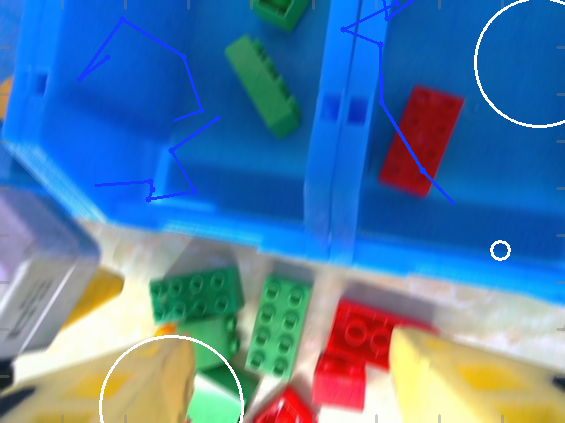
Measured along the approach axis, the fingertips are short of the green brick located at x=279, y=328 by one hundred five millimetres.
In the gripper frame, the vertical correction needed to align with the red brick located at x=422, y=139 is twenty-four millimetres up.
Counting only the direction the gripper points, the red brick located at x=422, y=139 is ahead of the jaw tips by one hundred forty-three millimetres.
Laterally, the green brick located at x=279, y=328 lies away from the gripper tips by six millimetres left.
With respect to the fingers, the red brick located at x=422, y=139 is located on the right.
